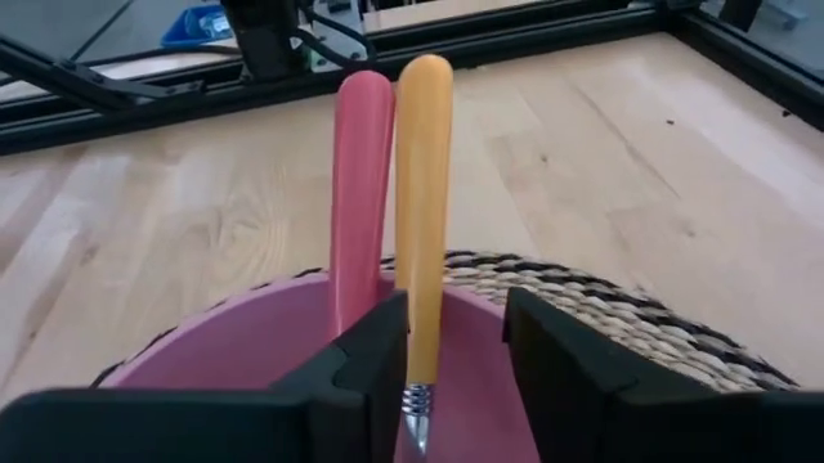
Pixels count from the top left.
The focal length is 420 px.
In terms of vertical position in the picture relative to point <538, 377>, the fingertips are further up.
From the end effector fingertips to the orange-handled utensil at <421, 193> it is 3.4 cm.
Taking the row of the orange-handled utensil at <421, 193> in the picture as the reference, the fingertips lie below it.
